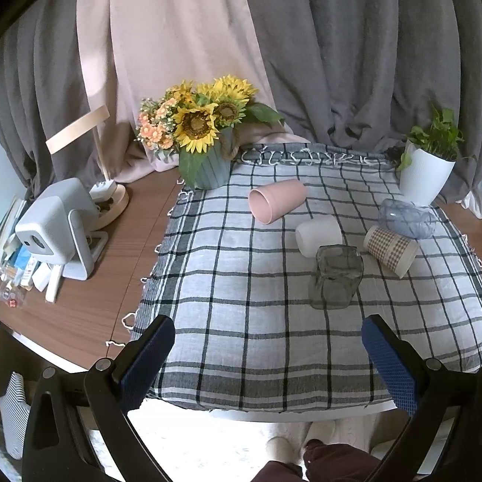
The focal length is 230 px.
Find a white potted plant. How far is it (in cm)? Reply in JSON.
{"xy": [424, 174], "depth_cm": 43.0}
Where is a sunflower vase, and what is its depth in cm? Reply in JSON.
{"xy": [211, 163], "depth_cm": 48.6}
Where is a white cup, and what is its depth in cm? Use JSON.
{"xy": [319, 235], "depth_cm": 36.2}
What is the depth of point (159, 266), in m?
0.40
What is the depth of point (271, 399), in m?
0.25
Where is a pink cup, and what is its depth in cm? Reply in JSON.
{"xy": [276, 200], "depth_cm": 41.6}
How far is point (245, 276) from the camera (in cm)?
38.0
